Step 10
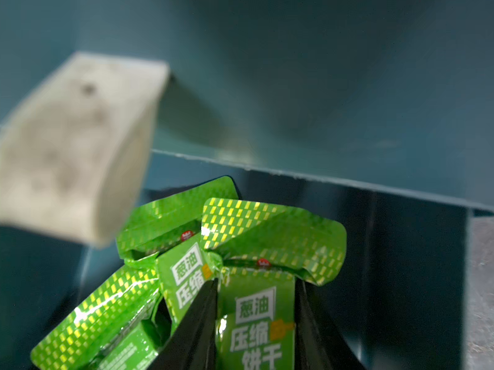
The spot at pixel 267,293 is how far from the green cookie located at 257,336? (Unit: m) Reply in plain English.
My estimate is 0.013 metres.
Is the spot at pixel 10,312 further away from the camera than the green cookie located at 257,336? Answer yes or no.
yes
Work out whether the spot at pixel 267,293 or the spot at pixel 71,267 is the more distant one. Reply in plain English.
Farther: the spot at pixel 71,267
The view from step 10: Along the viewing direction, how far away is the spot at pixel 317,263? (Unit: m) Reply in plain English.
The camera is 0.082 metres from the spot at pixel 317,263.
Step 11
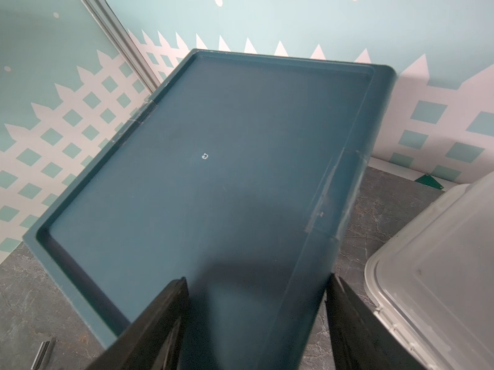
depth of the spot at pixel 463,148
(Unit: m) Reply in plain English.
Estimated at 0.269 metres.
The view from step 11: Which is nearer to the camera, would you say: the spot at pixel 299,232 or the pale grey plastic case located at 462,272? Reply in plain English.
The spot at pixel 299,232 is nearer.
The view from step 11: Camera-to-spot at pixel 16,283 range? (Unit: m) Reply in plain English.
Around 0.427 metres.
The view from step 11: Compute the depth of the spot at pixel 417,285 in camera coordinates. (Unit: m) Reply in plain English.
It's roughly 0.151 metres from the lens.
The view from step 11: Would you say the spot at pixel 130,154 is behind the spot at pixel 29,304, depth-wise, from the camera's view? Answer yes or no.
no
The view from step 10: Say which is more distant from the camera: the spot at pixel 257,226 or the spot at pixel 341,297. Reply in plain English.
It would be the spot at pixel 341,297.
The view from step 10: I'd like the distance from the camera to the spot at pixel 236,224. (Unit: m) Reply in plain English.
0.089 metres, roughly.
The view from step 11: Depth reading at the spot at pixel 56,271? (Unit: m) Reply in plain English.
Estimated at 0.126 metres.
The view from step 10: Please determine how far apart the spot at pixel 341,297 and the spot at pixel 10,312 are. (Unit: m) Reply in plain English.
0.179 metres or so.
